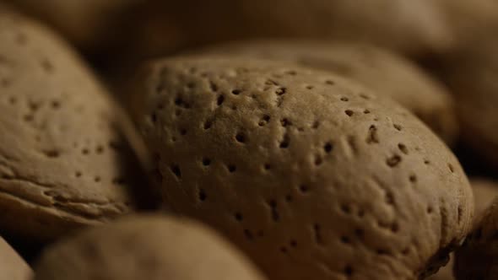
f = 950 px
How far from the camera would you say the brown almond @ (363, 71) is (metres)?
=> Approximately 0.090 metres
